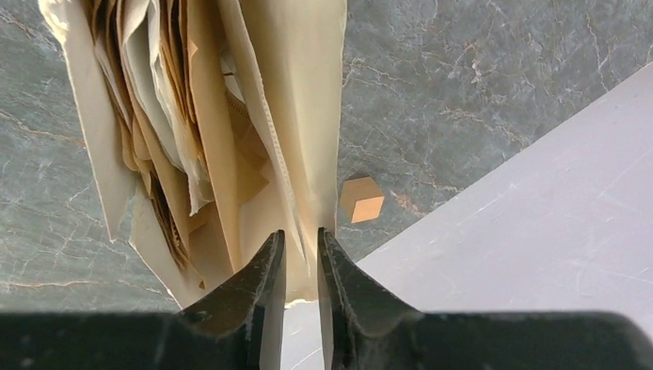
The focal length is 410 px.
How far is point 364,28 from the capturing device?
247mm

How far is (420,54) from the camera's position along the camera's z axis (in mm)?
276

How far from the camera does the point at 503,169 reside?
1.374ft

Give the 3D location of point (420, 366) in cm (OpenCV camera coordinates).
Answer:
(0.8, 1.5, 3.3)

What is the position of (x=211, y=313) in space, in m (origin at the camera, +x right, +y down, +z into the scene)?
(-0.022, 0.024, 0.075)

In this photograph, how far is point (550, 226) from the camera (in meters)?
0.407

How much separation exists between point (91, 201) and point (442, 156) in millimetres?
276

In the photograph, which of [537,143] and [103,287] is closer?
[103,287]

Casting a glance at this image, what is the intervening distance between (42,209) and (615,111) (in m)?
0.514

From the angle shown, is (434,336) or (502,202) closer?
(434,336)

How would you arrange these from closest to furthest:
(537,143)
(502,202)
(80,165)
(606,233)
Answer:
(80,165) < (606,233) < (537,143) < (502,202)

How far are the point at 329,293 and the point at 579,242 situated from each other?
378mm

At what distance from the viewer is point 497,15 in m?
0.281

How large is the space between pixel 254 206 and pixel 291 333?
33.7 centimetres

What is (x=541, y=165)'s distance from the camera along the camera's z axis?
1.440 feet

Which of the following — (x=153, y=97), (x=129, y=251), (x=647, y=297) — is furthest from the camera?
(x=647, y=297)

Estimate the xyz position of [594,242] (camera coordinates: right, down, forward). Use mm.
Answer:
(245, 53, 382)

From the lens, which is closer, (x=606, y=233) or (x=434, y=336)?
(x=434, y=336)

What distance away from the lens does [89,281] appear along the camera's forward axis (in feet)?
0.953

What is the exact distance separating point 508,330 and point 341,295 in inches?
2.23

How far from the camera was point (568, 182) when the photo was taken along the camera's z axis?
42.2 centimetres

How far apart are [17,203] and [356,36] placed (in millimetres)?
224

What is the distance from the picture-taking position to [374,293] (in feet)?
0.293
